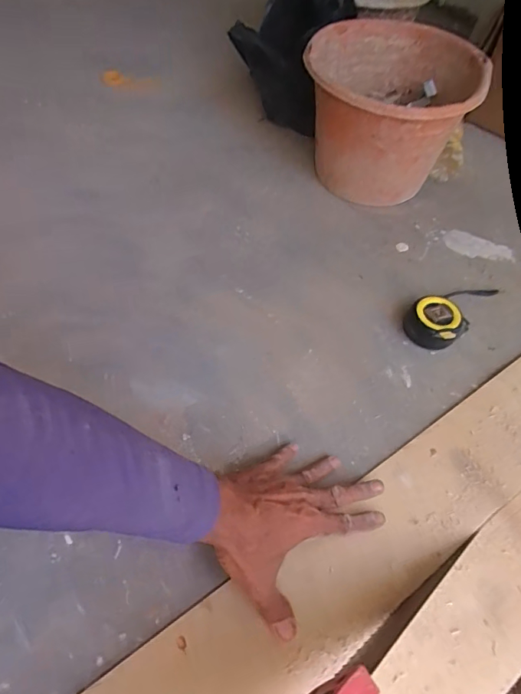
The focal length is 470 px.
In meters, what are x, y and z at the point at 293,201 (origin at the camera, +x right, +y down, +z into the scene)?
(0.055, -0.249, 0.799)

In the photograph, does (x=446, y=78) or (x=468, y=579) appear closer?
(x=468, y=579)

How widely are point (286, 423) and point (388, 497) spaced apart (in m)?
0.137

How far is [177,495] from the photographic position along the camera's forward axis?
0.327 metres

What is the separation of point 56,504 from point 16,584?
252mm

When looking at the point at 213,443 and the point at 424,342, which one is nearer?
the point at 213,443

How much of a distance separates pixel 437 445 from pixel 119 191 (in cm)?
61.2

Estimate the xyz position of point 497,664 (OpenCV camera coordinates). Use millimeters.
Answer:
(212, 284, 419)

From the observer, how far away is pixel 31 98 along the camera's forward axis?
981 millimetres

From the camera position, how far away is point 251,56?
0.771m

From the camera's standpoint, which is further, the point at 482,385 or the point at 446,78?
the point at 446,78

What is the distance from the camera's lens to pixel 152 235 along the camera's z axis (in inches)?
28.20

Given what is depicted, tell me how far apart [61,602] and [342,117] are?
0.674m

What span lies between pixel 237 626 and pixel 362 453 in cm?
21.9

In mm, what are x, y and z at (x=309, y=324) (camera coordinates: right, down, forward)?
(66, -31, 635)

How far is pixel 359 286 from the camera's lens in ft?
2.223

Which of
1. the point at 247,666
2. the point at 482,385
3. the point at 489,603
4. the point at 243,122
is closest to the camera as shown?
the point at 247,666

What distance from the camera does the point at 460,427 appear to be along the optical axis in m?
0.552

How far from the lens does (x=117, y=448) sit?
29.1cm

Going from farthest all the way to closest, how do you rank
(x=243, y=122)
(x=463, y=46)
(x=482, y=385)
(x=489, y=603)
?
(x=243, y=122) → (x=463, y=46) → (x=482, y=385) → (x=489, y=603)

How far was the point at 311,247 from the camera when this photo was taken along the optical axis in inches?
28.53

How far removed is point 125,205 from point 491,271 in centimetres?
58.2

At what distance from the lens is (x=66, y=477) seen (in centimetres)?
26.0
